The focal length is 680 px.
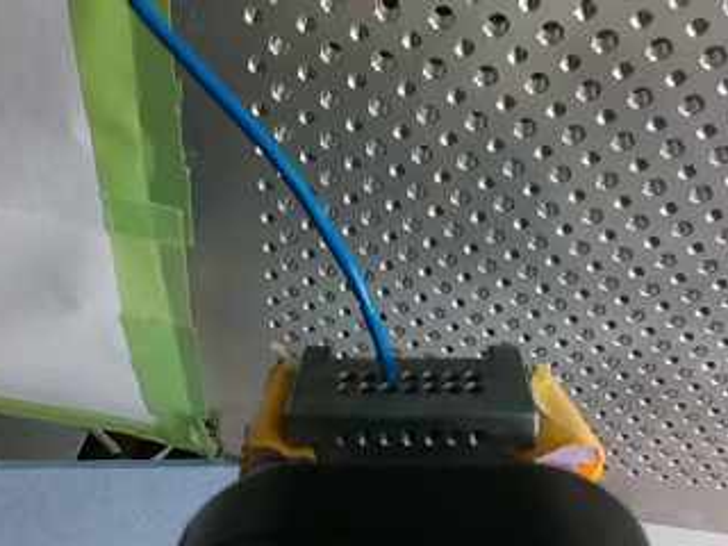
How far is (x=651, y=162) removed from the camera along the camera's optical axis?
0.921 feet

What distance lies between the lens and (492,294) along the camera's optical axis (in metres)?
0.350

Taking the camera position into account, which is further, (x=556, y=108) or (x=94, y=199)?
(x=94, y=199)

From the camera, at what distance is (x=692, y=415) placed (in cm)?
40.1

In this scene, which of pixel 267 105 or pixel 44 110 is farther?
pixel 44 110

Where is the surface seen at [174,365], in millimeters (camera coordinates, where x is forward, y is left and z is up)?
(438, 120, -58)

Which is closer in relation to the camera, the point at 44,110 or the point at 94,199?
the point at 44,110

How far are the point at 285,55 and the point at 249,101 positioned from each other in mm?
28

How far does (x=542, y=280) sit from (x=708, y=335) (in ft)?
0.311

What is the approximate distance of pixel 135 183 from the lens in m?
0.332

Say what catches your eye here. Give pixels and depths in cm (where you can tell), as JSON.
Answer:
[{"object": "table", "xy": [651, 171], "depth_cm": 28.4}, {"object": "green tape", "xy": [135, 146], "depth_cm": 31.7}, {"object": "blue cable", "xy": [301, 194]}]

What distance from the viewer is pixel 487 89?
26.9 centimetres

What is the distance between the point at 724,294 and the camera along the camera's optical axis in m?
0.326

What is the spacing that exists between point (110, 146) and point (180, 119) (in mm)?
41

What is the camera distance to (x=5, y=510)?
0.521 m

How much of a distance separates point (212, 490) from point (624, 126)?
40.3 centimetres

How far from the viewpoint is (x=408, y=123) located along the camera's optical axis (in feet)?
0.937

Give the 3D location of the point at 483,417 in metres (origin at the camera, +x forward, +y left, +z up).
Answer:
(0.108, -0.019, -0.023)
